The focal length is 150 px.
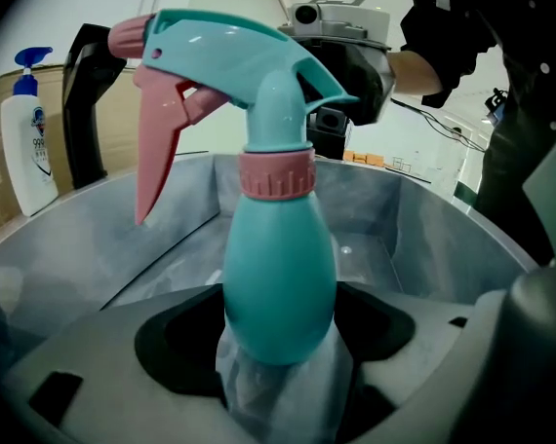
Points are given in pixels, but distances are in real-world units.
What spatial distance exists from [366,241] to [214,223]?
30.1 cm

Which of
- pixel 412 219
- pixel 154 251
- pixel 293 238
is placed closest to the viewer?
pixel 293 238

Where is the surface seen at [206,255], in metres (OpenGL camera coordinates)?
(-0.112, -0.054, -0.216)

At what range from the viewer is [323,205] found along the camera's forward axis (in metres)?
0.257

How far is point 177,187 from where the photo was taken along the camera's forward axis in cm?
20.6

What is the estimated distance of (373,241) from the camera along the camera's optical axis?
9.63 inches

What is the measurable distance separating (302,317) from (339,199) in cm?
22.0

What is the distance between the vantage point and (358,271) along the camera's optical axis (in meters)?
0.191

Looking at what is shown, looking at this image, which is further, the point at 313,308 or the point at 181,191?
the point at 181,191

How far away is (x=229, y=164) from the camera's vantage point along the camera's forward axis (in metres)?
0.269

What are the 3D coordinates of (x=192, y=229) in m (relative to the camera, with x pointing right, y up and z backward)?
(-0.162, -0.016, -0.259)

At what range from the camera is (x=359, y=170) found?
0.690ft

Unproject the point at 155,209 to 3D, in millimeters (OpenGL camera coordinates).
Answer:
(-176, 15, -177)

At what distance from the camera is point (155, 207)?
0.176 m

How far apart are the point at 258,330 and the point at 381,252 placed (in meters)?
0.242

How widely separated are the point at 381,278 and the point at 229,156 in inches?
12.92

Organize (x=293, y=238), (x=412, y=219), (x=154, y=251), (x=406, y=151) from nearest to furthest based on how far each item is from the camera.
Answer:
(x=293, y=238), (x=412, y=219), (x=154, y=251), (x=406, y=151)

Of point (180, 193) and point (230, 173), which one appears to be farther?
point (230, 173)

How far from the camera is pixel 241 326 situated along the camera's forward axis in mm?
71

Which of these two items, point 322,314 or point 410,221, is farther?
point 410,221

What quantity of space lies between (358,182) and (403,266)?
0.146 m

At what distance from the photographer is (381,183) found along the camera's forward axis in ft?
0.687

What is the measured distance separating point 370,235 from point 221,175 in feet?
1.058
